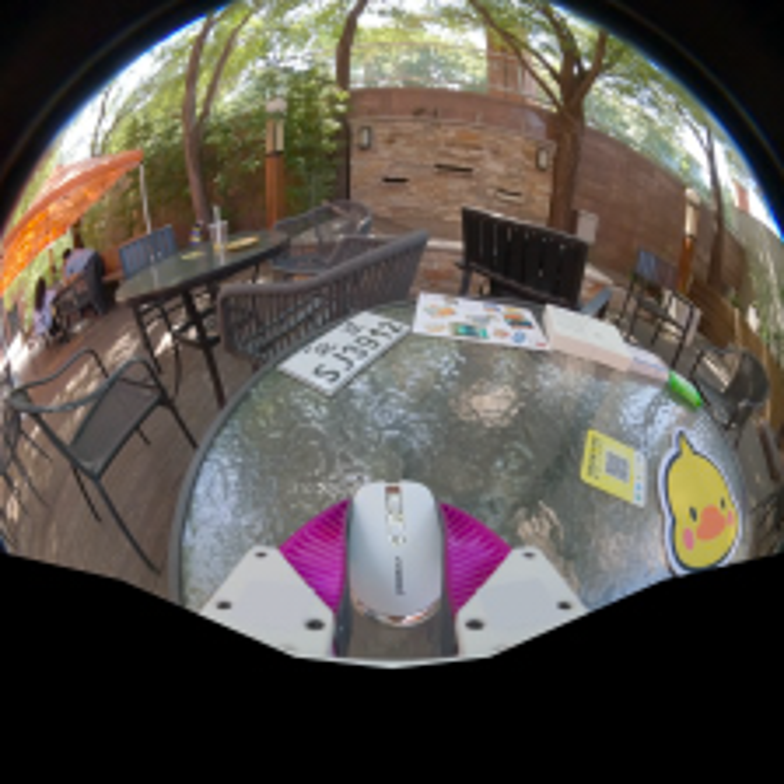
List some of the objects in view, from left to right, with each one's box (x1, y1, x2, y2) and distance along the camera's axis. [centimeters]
- black metal chair: [273, 200, 371, 280], 201.4 cm
- sticker sheet: [413, 294, 550, 350], 47.0 cm
- black metal chair: [458, 206, 588, 312], 88.2 cm
- white box: [542, 304, 634, 371], 40.4 cm
- yellow card: [581, 430, 648, 508], 24.8 cm

